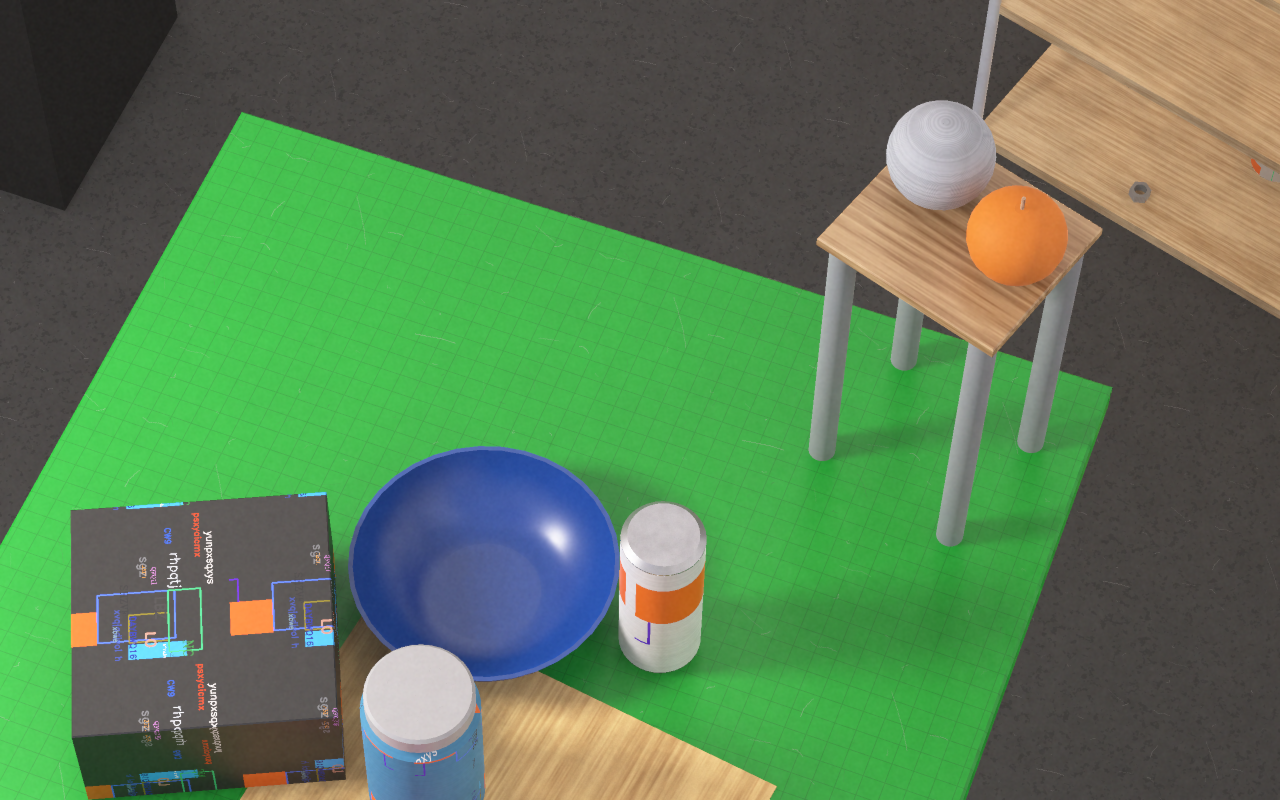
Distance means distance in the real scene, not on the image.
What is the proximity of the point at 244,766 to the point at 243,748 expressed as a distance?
24 mm

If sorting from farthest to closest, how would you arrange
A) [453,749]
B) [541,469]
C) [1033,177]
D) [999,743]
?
[1033,177], [999,743], [541,469], [453,749]

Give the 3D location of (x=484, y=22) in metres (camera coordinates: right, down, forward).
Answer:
(-0.165, -0.401, 3.659)

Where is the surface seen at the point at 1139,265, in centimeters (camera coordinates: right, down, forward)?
(50.8, -13.7, 350.0)

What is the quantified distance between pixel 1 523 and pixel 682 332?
3.824 ft

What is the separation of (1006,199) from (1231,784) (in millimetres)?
1270

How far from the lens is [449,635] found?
2.221 meters

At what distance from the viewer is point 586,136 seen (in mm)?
3579

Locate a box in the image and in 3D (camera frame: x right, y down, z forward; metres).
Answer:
[205,646], at (-0.268, 0.152, 2.122)

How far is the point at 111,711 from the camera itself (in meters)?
2.097

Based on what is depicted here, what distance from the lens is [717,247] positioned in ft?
11.497

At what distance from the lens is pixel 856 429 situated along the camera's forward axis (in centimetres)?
231.7

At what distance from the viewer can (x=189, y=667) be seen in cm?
211.4

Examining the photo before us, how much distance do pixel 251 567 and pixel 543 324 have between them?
314 mm

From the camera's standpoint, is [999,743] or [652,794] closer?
[652,794]

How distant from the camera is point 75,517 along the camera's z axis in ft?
7.121

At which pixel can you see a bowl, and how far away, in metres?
[485, 560], 2.252 metres

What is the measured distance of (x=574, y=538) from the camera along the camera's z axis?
7.370ft

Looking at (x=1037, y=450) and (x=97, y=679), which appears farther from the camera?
(x=1037, y=450)
